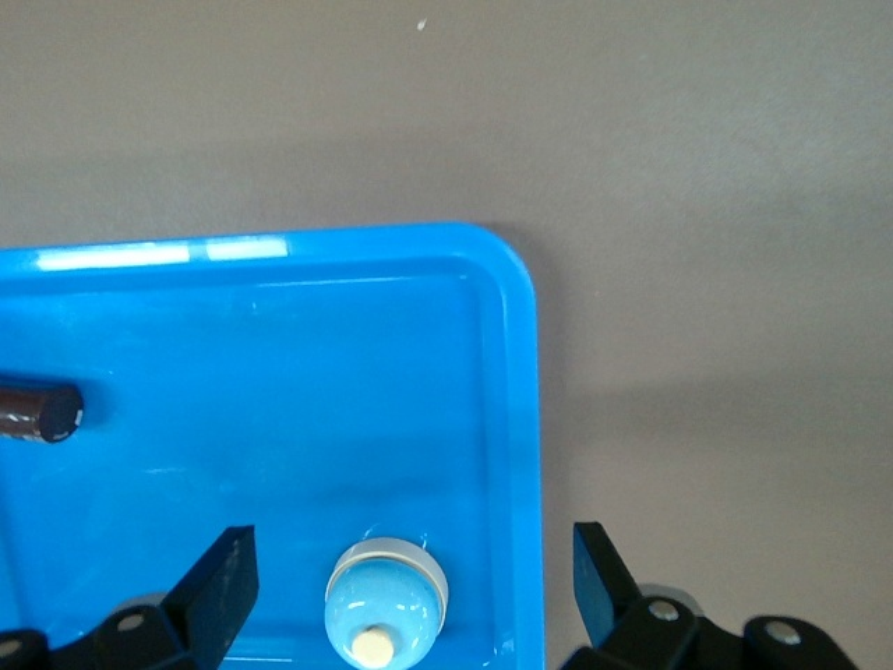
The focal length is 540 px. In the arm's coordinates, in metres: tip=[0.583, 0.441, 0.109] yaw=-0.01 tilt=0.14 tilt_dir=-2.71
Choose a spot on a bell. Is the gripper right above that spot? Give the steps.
Bell: at (387, 596)
Going straight down, the gripper lands at: (453, 419)
Gap right in the image ≈ -0.030 m
Gap up in the image ≈ -0.079 m
Image right, in the arm's axes = (cos(yaw), sin(yaw)) = (cos(-0.01), sin(-0.01)) = (1.000, -0.010)
Image up, in the arm's axes = (-sin(yaw), cos(yaw)) = (0.010, 1.000)
Move = gap right · image right + gap up · image up = -0.030 · (1.000, -0.010) + (-0.079) · (0.010, 1.000) = (-0.031, -0.079) m
New position = tip + move = (0.583, 0.441) + (-0.031, -0.079) = (0.552, 0.362) m
Distance to move = √((-0.031)² + (-0.079)²) = 0.085 m
Lined up (within 0.02 m)? 0.085 ≥ 0.02, so no
